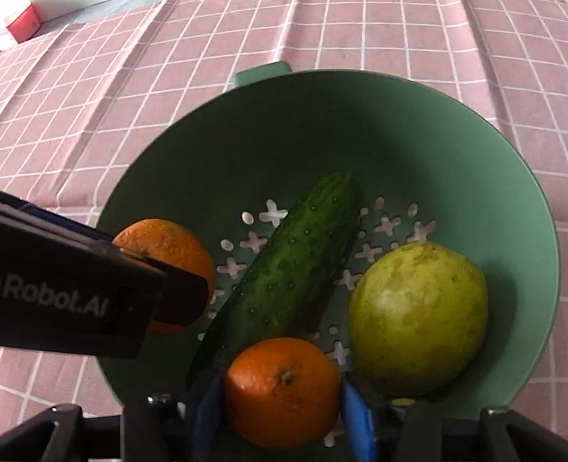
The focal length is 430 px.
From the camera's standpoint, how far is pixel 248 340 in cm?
18.1

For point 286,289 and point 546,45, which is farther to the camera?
point 546,45

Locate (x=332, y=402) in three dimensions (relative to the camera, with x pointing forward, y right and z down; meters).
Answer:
(0.117, 0.014, 0.049)

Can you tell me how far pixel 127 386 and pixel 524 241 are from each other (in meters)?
0.169

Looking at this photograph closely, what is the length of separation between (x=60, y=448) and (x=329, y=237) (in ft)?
0.556

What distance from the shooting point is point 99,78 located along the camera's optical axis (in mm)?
421

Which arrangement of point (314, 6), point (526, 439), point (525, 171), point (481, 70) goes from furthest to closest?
point (314, 6)
point (481, 70)
point (525, 171)
point (526, 439)

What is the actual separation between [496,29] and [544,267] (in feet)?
1.040

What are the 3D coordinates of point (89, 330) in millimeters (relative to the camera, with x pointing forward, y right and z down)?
(67, -33, 16)

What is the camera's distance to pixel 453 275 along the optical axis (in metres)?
0.164

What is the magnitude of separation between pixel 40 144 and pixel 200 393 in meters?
0.373

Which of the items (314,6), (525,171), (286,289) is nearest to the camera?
(525,171)

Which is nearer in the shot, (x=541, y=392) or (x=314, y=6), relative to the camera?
(x=541, y=392)

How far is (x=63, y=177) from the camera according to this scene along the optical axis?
1.092 feet

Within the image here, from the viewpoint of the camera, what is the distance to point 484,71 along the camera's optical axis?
316mm

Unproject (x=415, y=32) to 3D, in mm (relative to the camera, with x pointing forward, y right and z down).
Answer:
(365, 121, -187)

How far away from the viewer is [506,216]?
181mm

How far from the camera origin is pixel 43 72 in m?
0.473

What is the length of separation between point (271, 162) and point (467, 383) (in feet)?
0.523

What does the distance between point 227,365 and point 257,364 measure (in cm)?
6.4

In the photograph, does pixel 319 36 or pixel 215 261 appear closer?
pixel 215 261

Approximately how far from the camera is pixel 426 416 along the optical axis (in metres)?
0.083

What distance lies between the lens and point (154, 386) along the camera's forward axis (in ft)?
0.526
